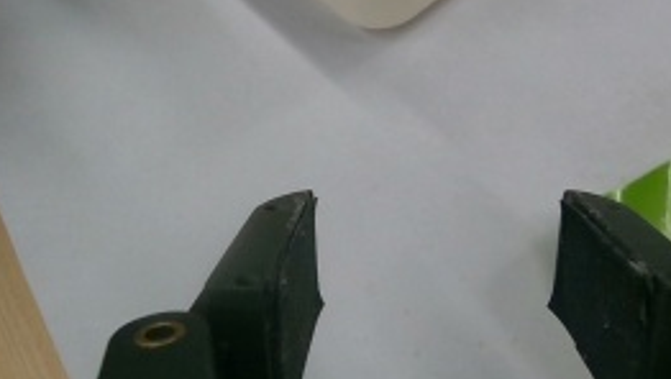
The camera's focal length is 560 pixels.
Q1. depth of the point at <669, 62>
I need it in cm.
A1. 18.6 cm

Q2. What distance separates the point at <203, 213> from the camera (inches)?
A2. 8.3 in

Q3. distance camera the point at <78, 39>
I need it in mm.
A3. 287 mm

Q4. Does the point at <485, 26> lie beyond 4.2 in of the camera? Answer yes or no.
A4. yes

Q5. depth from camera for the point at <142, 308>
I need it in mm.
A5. 198 mm

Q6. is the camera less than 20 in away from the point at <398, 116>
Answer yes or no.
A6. yes

